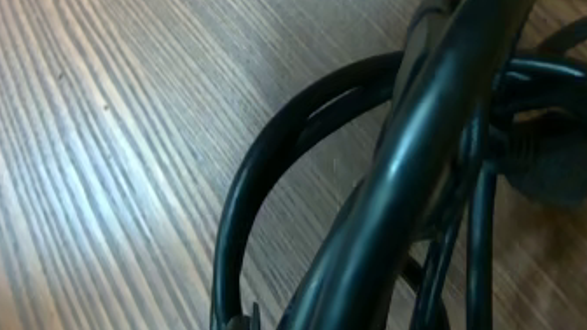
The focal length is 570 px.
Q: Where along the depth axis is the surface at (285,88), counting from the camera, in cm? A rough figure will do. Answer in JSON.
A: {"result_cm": 21}
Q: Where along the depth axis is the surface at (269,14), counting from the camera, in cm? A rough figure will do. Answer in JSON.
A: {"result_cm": 22}
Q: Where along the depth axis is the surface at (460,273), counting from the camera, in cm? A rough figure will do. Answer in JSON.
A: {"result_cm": 18}
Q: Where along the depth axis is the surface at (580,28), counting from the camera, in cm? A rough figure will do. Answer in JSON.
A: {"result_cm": 15}
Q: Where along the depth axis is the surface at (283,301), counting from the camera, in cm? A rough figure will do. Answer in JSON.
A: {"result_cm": 20}
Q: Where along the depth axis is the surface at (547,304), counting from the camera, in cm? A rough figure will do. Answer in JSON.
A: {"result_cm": 16}
